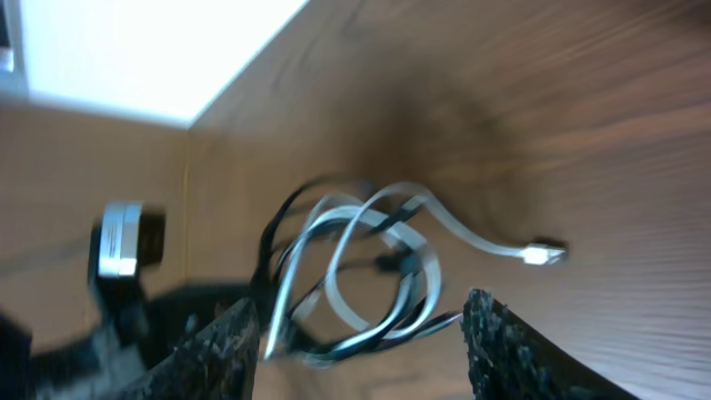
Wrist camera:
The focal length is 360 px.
> Looking at this photo, what's the depth of pixel 106,277? Reply in plain English.
The z-distance from the camera to pixel 106,277 is 22.7 cm.
> Pick the nearer of pixel 70,316 and pixel 526,316. Reply in plain English.
Checking pixel 70,316 against pixel 526,316, the one with less depth is pixel 526,316.
> Can you measure pixel 358,59 to pixel 608,135? Reply in plain English.
The distance of pixel 358,59 from pixel 608,135 is about 30.5 cm.
